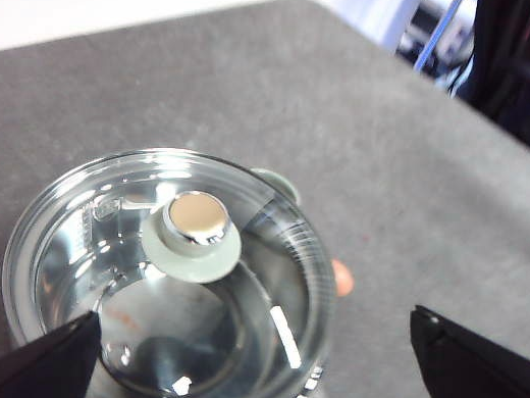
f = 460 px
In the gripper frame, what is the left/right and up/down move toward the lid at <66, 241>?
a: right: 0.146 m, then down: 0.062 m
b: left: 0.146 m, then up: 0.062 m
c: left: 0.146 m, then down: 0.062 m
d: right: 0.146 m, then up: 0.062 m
c
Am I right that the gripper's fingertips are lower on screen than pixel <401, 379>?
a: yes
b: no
b
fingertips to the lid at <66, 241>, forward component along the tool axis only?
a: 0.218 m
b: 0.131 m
a
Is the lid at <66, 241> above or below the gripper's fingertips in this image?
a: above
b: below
a
